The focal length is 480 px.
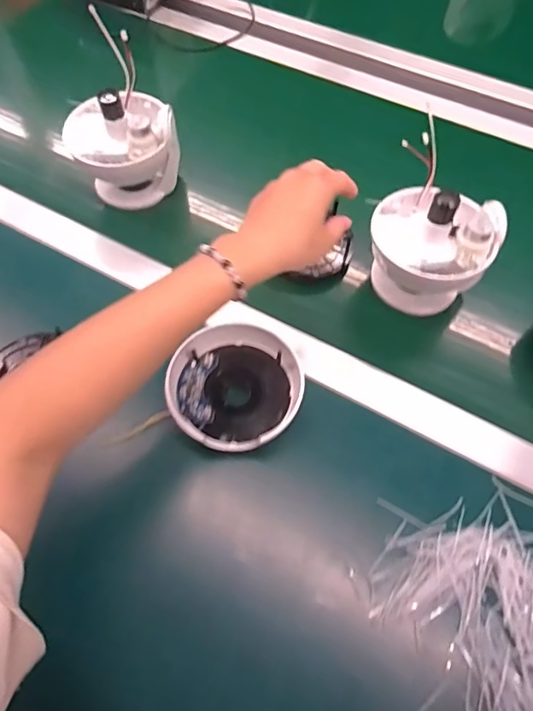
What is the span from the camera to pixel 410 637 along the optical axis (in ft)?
1.179

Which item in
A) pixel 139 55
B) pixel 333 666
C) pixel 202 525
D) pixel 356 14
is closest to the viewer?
pixel 333 666

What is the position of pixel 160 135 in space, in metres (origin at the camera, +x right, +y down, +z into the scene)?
(-0.114, -0.236, 0.515)

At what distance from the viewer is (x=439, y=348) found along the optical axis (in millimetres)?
568

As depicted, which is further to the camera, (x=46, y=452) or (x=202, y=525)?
(x=202, y=525)

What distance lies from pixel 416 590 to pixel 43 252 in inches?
19.45

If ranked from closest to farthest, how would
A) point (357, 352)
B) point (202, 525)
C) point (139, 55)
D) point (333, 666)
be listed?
point (333, 666) < point (202, 525) < point (357, 352) < point (139, 55)

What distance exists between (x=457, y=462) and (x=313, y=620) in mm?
177

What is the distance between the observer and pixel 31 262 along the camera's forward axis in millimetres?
524

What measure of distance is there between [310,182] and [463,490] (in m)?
0.283

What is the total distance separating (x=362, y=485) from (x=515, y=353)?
251mm

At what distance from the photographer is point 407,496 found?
40.3 cm

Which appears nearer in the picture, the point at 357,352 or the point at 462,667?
the point at 462,667

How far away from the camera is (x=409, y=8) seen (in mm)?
1220

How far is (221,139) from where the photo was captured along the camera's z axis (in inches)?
33.77

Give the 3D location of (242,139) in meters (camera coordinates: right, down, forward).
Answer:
(-0.043, -0.384, 0.856)

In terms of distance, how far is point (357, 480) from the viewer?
16.13 inches

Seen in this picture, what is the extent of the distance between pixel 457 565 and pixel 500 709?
0.094 meters

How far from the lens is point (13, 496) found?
0.269 meters

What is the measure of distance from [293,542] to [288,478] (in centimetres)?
5.1

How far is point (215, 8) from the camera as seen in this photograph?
33.81 inches

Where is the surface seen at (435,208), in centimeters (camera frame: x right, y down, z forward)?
(15.3, -13.4, 43.5)

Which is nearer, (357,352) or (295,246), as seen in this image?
(295,246)
